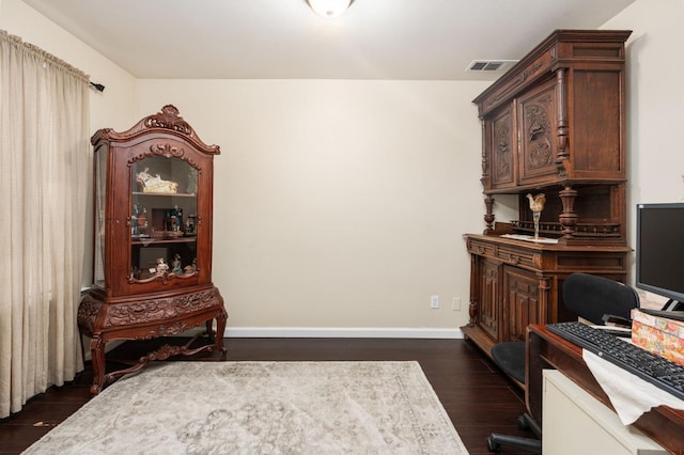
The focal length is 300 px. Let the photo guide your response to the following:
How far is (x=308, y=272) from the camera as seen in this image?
306cm

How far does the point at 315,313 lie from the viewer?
10.0ft

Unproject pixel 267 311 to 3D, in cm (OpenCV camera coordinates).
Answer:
(-75, 85, 305)

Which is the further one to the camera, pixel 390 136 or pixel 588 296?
pixel 390 136

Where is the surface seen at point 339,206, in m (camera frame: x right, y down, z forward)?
(-0.03, -0.21, 3.04)

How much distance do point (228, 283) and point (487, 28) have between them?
3.09m

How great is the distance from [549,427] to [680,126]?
176 cm

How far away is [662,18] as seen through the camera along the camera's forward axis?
5.73 ft

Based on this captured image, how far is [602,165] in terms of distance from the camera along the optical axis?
1892 mm

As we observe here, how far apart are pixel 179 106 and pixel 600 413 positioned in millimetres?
3670

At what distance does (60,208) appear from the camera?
212 centimetres

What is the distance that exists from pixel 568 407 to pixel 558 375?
13 cm

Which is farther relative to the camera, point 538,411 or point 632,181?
point 632,181

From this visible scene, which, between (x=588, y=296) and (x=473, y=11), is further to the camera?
(x=473, y=11)

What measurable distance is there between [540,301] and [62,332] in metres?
3.25

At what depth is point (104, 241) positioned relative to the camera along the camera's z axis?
2197 millimetres

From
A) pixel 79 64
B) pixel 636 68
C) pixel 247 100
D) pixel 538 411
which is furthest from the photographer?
pixel 247 100

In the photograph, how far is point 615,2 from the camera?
1.90 meters

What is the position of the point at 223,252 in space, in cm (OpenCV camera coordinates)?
(-119, 25, 304)

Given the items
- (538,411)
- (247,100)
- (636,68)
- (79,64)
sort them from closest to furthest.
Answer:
1. (538,411)
2. (636,68)
3. (79,64)
4. (247,100)

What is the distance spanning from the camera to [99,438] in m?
1.62

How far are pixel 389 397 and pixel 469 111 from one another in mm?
2677

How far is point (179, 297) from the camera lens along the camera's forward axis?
2.33 m
